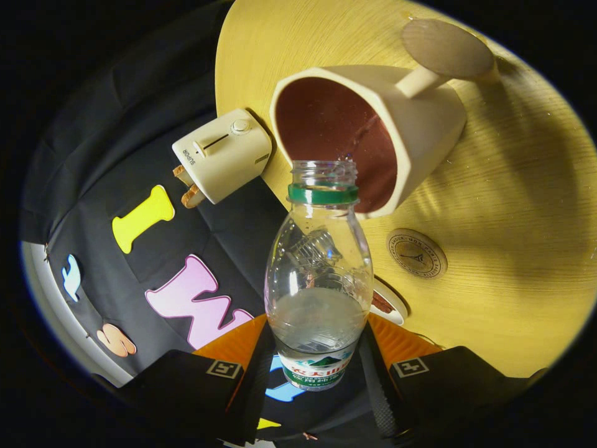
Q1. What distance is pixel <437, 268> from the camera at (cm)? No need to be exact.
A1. 22 cm

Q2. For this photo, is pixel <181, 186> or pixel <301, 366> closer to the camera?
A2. Pixel <301, 366>

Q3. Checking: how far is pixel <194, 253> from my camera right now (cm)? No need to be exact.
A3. 65 cm

